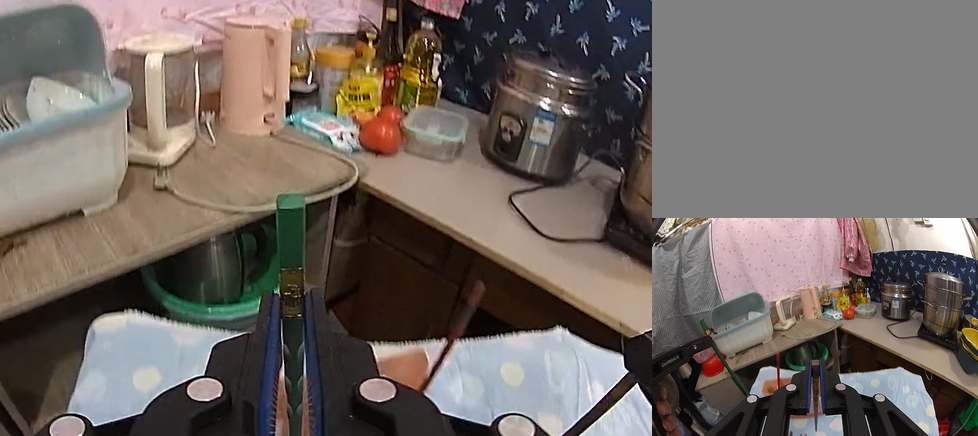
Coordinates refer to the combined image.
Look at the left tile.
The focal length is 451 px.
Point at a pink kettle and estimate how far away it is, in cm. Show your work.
Position in the image: (251, 83)
Edge pixels: (254, 135), (257, 17)
Apparent size = √((257 - 254)² + (135 - 17)²) = 118 px
Real size ≈ 25.3 cm
Distance from the camera = focal length · real size / apparent size = 451 · 25.3 / 118 = 96.7 cm
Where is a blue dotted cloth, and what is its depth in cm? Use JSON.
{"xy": [518, 377], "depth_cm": 47.6}
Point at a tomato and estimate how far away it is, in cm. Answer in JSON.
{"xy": [383, 135], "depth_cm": 97.9}
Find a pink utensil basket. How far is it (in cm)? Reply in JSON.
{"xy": [401, 359], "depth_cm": 36.6}
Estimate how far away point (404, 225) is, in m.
0.99
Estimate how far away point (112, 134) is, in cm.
61.6
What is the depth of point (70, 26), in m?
0.65
